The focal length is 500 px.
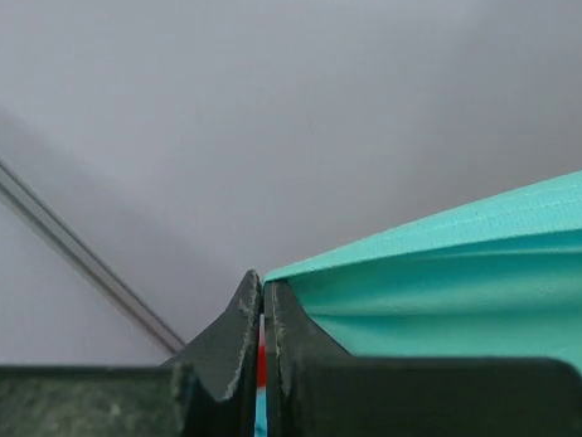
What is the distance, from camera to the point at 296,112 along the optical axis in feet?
2.249

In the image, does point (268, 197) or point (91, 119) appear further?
point (268, 197)

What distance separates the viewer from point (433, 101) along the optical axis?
0.712m

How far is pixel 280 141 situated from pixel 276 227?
0.145m

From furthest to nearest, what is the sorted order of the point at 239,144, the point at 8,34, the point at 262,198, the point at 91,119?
the point at 262,198 > the point at 239,144 > the point at 91,119 > the point at 8,34

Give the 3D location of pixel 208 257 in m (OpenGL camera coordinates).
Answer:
(-0.132, -0.062, -0.789)

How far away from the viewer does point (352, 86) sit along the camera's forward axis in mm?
680

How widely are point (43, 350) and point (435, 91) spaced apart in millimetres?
618

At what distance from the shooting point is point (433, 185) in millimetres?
788

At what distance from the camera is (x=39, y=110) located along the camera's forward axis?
62.4 centimetres

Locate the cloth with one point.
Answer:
(504, 278)

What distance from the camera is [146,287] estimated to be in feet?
2.624

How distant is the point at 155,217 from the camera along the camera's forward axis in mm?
734

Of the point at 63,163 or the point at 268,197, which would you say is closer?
the point at 63,163

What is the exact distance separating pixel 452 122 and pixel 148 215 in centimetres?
47.2

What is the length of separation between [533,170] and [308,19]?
1.467ft

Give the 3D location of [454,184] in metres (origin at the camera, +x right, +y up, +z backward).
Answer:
(0.259, 0.054, -0.793)

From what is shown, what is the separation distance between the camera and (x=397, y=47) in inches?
26.08
